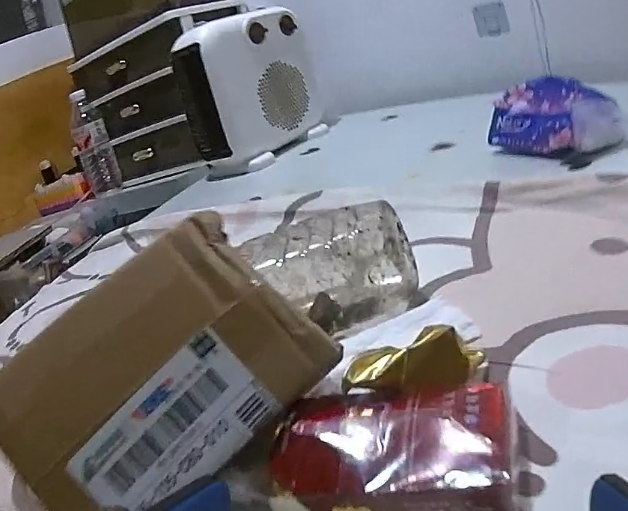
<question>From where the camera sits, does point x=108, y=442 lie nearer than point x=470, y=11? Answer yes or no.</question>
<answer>yes</answer>
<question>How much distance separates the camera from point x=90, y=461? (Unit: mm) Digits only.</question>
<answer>176</answer>
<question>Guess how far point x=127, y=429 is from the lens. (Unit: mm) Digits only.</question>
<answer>184</answer>
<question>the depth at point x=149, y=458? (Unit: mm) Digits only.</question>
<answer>183</answer>
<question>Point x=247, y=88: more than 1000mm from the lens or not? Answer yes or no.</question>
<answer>no</answer>
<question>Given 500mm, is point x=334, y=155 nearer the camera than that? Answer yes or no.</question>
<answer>no</answer>
